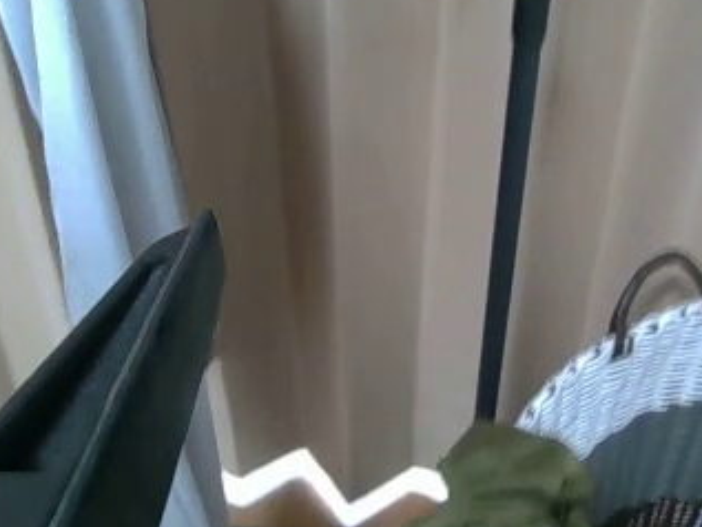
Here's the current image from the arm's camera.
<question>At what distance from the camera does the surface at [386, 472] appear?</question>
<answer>105.3 centimeters.</answer>
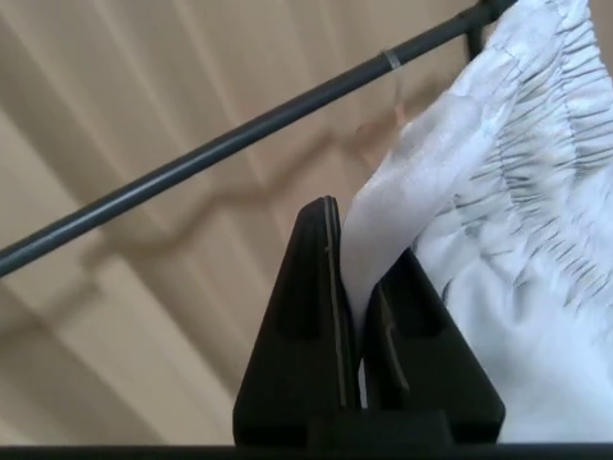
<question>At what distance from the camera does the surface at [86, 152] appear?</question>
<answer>42.1 centimeters.</answer>
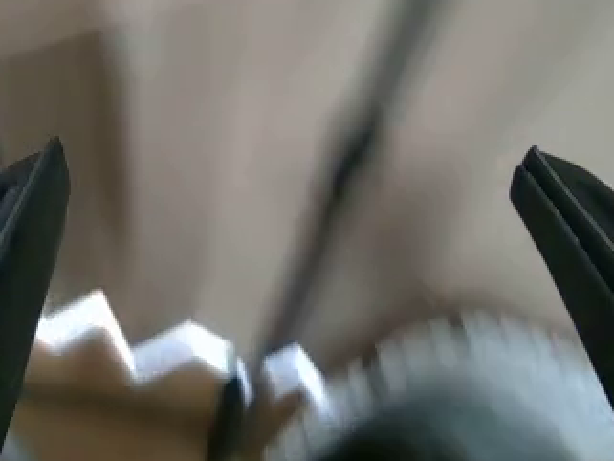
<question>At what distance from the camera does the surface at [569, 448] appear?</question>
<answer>86.5 centimeters.</answer>
